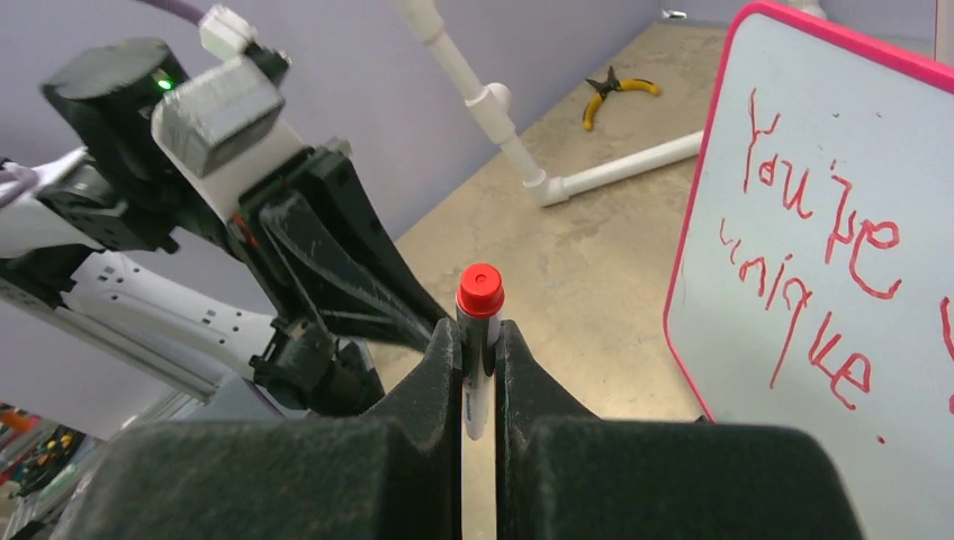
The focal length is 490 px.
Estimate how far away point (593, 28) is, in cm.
83.1
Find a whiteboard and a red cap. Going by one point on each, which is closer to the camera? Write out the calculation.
Whiteboard: pixel (809, 312), depth ≈ 25.3 cm
Red cap: pixel (482, 281), depth ≈ 11.2 cm
Compare the depths: 11.2 < 25.3
Answer: red cap
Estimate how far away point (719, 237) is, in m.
0.327
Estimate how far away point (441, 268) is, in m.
0.725
